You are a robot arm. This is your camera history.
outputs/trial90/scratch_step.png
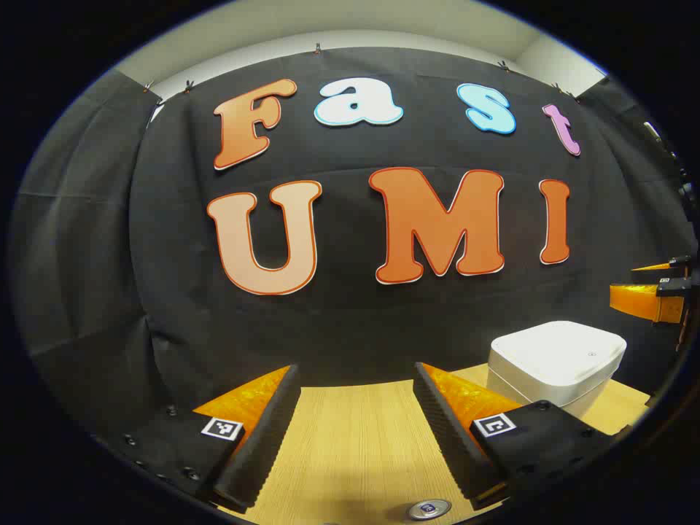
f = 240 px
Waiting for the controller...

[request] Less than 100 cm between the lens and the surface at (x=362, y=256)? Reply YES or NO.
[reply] YES.
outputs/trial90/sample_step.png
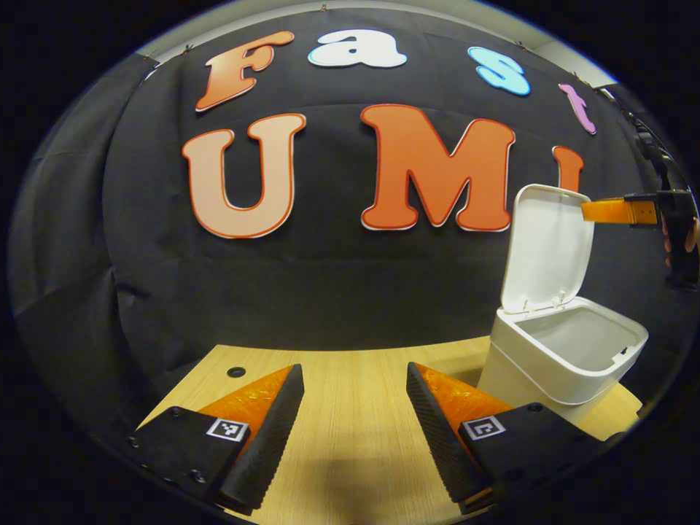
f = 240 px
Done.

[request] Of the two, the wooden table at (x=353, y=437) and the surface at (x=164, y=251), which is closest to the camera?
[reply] wooden table at (x=353, y=437)
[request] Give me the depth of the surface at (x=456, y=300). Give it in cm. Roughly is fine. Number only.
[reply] 57
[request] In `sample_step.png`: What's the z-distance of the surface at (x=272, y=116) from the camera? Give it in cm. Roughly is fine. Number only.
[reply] 43
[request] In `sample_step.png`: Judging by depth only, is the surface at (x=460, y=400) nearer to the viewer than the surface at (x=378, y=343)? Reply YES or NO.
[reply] YES.
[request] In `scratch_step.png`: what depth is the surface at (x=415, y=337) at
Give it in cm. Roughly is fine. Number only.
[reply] 57
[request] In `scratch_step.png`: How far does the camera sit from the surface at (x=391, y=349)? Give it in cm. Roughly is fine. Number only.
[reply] 57
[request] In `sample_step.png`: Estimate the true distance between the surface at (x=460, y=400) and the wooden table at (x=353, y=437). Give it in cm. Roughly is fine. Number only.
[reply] 38
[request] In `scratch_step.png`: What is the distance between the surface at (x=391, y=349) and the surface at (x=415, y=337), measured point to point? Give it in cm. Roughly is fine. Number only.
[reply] 7
